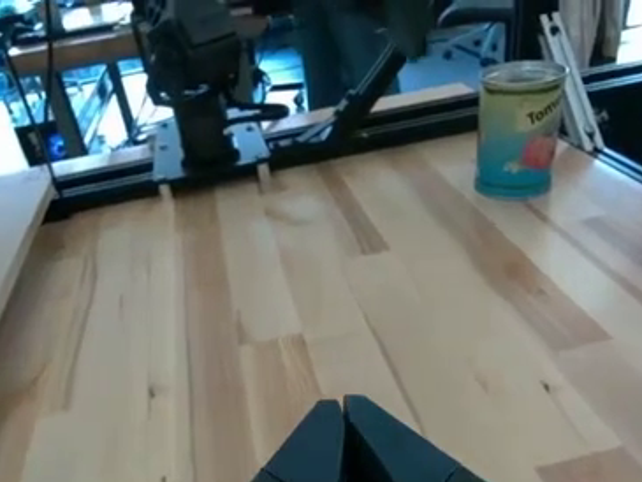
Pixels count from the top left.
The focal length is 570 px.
Question: Estimate the small can at x=523, y=85's real width, not how big it looks in the image.
Options: 4.2 cm | 6.2 cm | 9.2 cm
Answer: 6.2 cm

Question: Looking at this picture, how long is the small can at x=523, y=85?
Options: 21.0 cm | 11.2 cm
Answer: 11.2 cm

